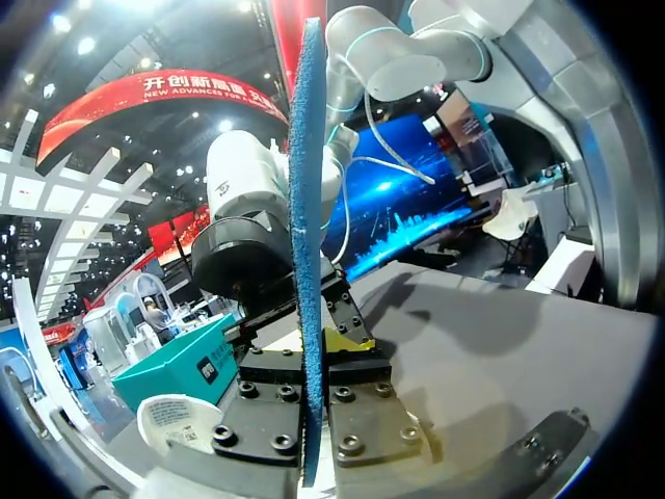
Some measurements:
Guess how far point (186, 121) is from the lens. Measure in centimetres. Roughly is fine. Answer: 354 centimetres
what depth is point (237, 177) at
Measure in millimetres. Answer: 225 millimetres
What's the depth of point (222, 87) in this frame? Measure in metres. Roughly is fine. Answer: 3.27 metres
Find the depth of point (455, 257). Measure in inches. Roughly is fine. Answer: 101 inches
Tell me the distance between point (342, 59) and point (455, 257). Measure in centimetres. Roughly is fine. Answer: 288 centimetres
